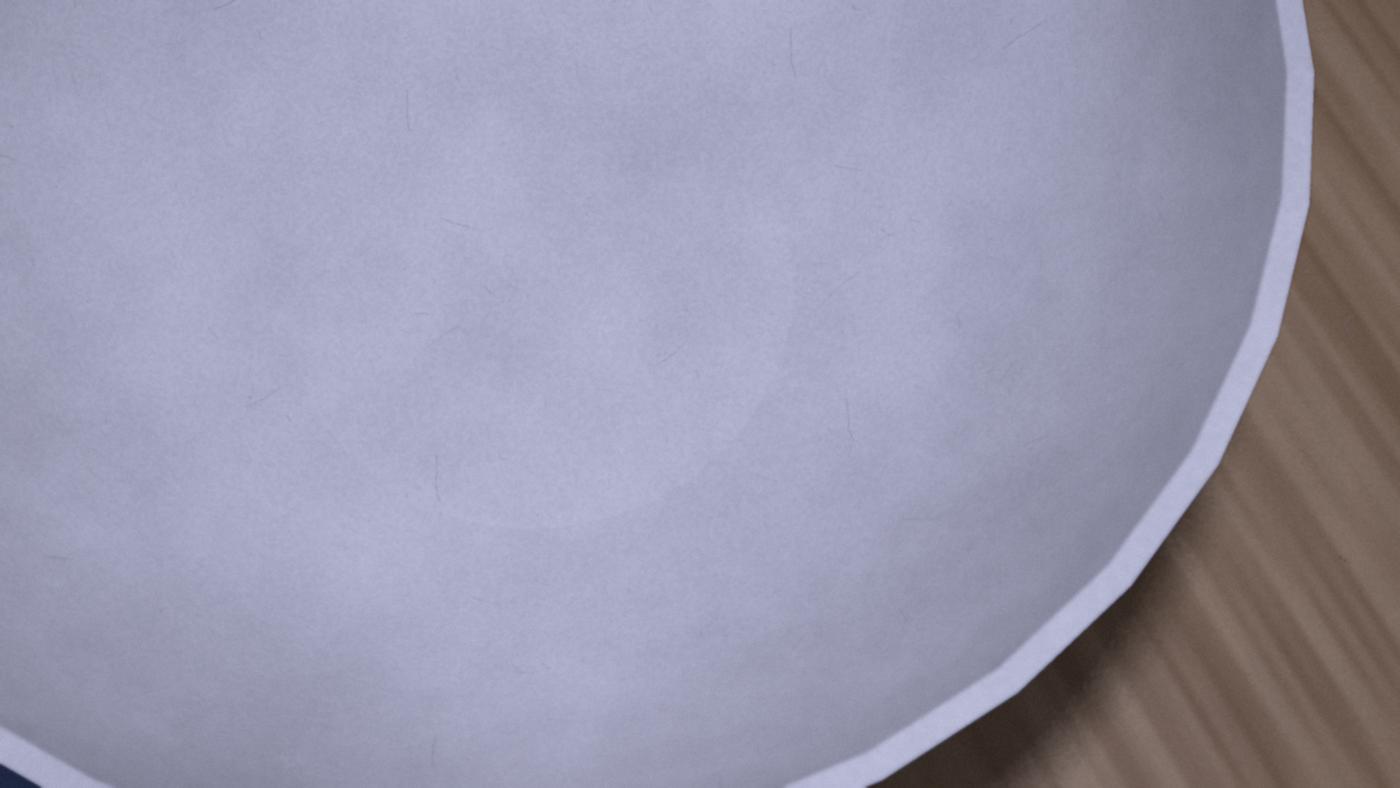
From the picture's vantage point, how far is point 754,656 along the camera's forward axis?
247 mm

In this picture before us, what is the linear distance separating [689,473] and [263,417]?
62 mm

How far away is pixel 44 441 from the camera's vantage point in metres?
0.254

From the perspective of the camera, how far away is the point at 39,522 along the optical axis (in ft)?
0.802

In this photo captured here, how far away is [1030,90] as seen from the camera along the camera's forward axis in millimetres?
267

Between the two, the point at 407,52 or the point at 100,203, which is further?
the point at 407,52

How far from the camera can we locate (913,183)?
281 millimetres

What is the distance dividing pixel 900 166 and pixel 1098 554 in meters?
0.094

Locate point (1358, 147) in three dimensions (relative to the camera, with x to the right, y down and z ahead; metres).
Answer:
(0.103, -0.038, 0.296)

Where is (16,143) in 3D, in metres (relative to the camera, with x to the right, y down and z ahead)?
(-0.096, -0.035, 0.266)

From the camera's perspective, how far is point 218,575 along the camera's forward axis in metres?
0.256

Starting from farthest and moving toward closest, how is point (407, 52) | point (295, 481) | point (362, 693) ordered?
point (407, 52) > point (295, 481) > point (362, 693)

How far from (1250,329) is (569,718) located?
0.322 ft

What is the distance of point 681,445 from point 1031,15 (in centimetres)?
7.9

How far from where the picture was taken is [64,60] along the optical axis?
0.272m

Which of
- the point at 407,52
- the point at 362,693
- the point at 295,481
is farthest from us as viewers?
the point at 407,52

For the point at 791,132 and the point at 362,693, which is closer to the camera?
the point at 362,693

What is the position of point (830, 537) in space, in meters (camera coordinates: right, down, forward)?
(0.018, 0.020, 0.261)

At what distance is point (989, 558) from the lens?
235 mm

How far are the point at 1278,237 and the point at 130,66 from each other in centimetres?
16.7

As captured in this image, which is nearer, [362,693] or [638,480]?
[362,693]

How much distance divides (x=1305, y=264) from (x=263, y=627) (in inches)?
6.42

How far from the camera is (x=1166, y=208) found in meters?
0.240
